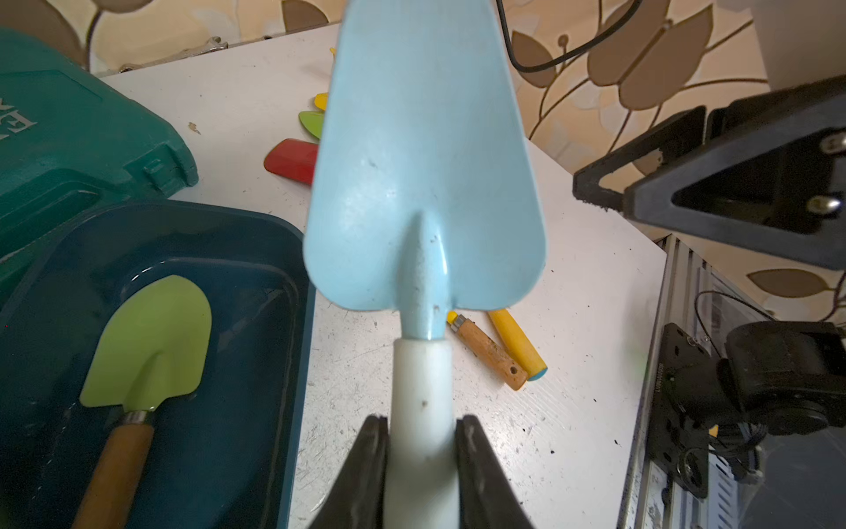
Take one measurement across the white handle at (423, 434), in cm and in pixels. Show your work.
Real size ≈ 1.7 cm
Edge pixels: (390, 434), (454, 434)
Size in the image = 454 − 390 = 64 px
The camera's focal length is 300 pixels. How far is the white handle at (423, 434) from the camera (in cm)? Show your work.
Depth = focal length × real size ÷ size in the image = 300 × 1.7 ÷ 64 = 8.0 cm
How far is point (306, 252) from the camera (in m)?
0.093
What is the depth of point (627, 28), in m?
0.458
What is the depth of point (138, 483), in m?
0.198
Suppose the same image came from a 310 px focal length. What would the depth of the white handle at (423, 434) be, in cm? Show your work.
Depth = focal length × real size ÷ size in the image = 310 × 1.7 ÷ 64 = 8.2 cm
